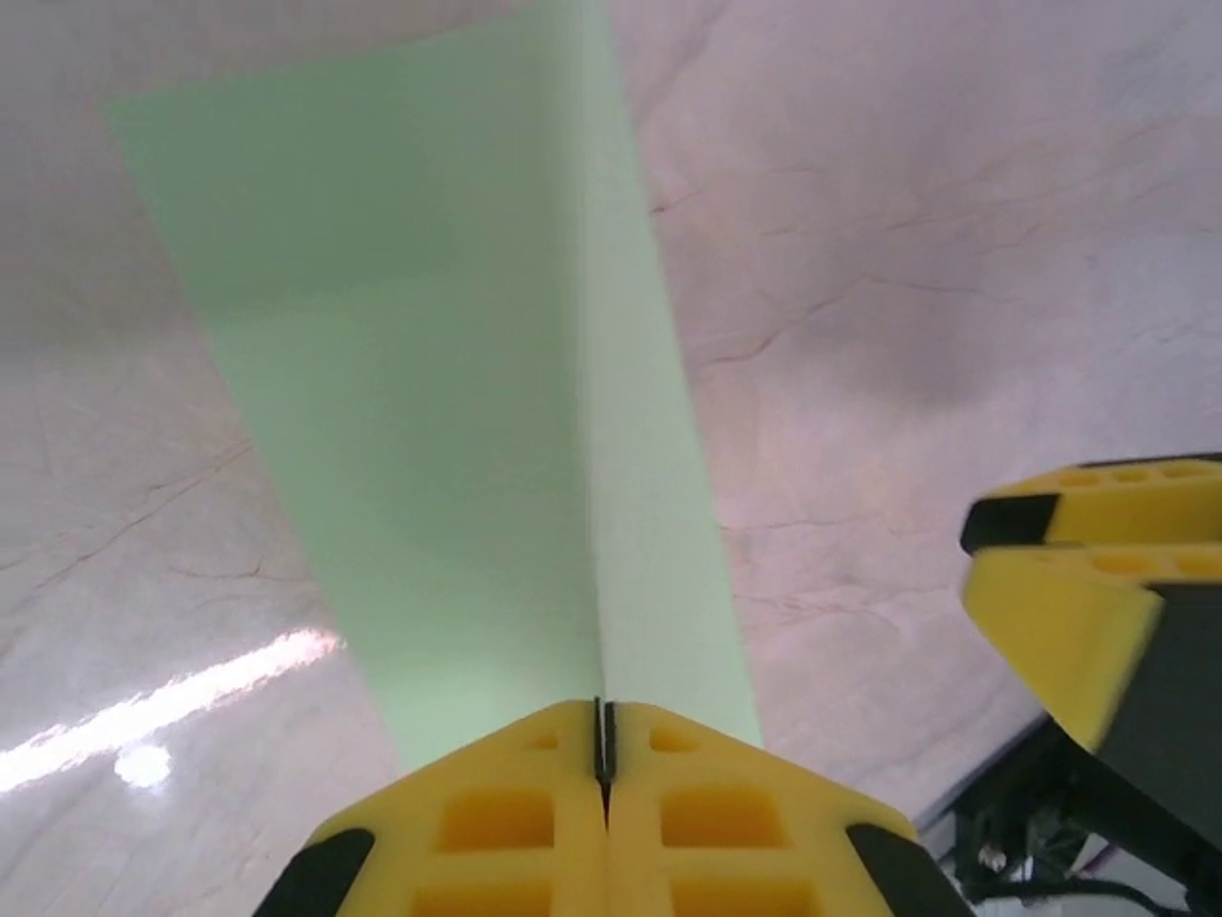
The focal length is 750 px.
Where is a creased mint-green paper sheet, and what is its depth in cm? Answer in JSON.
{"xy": [405, 230], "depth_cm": 16.0}
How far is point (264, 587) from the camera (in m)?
0.161
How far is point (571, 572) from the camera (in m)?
0.204
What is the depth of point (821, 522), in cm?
25.5
